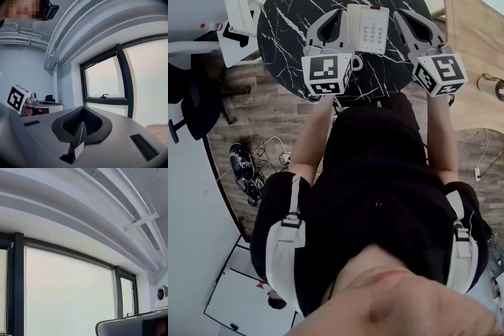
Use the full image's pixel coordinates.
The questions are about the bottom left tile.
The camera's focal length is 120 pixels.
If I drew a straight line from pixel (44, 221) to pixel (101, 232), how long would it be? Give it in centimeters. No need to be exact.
I get 74 cm.
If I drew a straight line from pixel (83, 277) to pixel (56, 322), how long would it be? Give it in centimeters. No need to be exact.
I get 65 cm.
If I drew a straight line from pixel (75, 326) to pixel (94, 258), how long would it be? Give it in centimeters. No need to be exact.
I get 90 cm.
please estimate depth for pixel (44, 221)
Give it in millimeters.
Approximately 870 mm.
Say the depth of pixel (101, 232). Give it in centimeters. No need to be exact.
Looks like 144 cm.
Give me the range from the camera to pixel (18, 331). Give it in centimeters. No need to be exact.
57 cm or so.
